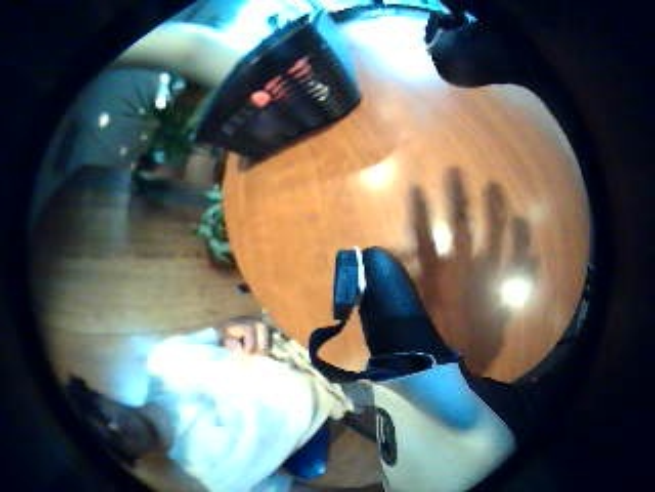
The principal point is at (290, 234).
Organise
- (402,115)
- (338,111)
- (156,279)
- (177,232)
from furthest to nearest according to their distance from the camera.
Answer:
(177,232)
(156,279)
(338,111)
(402,115)

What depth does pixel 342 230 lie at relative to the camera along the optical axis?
16.8cm

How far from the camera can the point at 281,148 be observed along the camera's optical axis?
0.855ft

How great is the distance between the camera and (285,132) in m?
0.223

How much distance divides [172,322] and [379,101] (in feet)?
3.039

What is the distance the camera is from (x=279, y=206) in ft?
0.801

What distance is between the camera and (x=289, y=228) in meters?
0.223

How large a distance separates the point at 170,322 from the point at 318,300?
725 mm

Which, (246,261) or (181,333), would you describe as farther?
(181,333)

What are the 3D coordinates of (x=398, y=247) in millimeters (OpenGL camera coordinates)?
(98, -11, -127)

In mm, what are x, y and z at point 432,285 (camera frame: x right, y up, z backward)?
(120, -43, -101)

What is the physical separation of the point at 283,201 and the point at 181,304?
78.6 cm

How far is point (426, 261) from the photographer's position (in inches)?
4.26

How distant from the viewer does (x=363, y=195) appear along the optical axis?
156 millimetres

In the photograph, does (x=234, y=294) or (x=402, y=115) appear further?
(x=234, y=294)

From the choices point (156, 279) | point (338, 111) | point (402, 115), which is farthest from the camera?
point (156, 279)

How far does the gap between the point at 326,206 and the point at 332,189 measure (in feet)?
0.069

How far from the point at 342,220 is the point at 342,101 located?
0.505 ft

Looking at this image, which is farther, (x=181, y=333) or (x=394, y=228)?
(x=181, y=333)

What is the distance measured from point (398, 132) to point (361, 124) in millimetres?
50

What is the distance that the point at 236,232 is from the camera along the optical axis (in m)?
0.329

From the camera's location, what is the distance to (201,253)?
3.845 feet

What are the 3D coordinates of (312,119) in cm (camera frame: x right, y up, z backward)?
(3.0, 16.4, -19.2)
